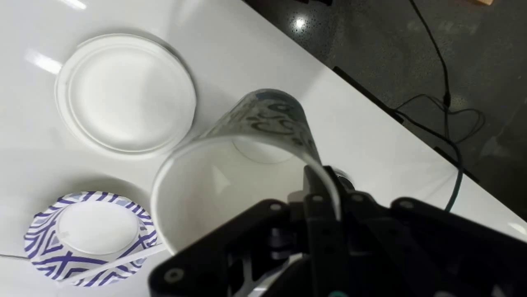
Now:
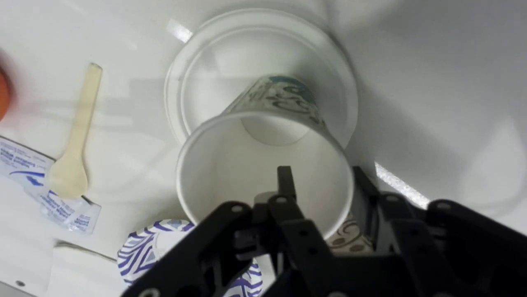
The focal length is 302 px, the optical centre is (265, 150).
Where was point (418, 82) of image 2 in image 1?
[229, 76]
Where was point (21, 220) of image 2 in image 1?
out of view
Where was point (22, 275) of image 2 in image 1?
out of view
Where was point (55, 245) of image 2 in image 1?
out of view
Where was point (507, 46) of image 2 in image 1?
[267, 53]
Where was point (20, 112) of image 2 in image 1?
out of view
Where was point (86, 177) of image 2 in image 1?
out of view
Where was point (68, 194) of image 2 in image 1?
out of view
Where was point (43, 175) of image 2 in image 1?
out of view
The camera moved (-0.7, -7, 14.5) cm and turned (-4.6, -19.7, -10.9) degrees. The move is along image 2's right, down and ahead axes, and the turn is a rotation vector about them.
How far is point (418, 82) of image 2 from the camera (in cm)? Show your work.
In image 1: (229, 76)
Lens distortion: small
Corrected for the turn = (229, 76) rotated by (4.6, 19.7, 10.9) degrees = (352, 52)
Parallax in x = 352 − 418 = -66 px
Pixels from centre = 352 − 265 = 87 px
Depth = (focal length × move right − pixels from centre × move ahead) ÷ parallax = (302 × (-0.7) − 87 × 14.5) ÷ (-66) = (-211.4 − 1261.5) ÷ (-66) = -1472.9 ÷ (-66) = 22.3 cm
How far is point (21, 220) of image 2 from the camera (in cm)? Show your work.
In image 1: out of view, so can't triangulate
Depth ≈ 34.5 cm
